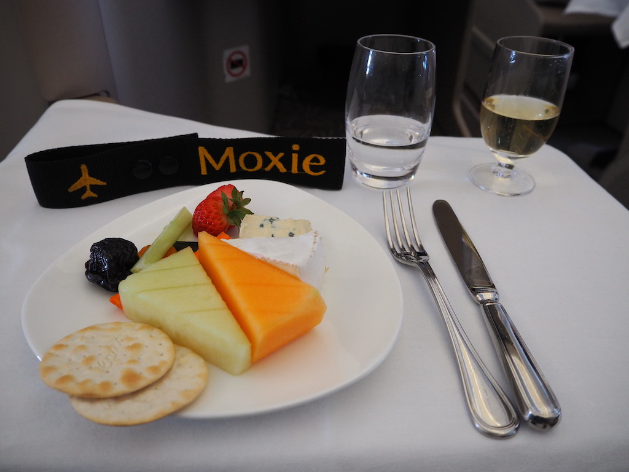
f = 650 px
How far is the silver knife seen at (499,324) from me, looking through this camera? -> About 37.2 cm.
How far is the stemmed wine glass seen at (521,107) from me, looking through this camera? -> About 49.9 cm.
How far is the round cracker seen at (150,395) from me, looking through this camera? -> About 30.5 cm.
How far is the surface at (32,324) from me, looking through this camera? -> About 34.0 cm.
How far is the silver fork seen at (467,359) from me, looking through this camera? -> About 35.0 cm.
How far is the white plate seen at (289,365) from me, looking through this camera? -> About 33.4 cm.
